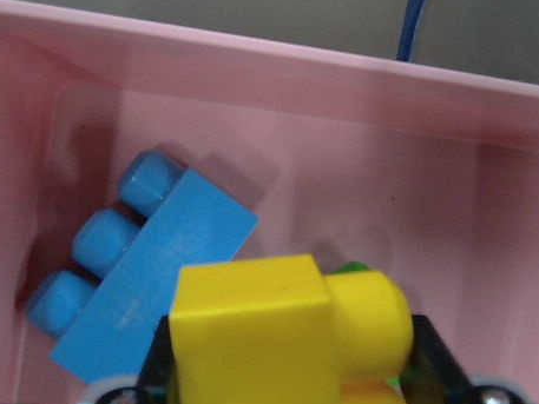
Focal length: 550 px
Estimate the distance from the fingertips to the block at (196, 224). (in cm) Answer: 7.8 centimeters
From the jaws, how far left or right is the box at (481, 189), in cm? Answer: 10.2 centimeters to the right
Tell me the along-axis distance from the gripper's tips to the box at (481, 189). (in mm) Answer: 125 millimeters
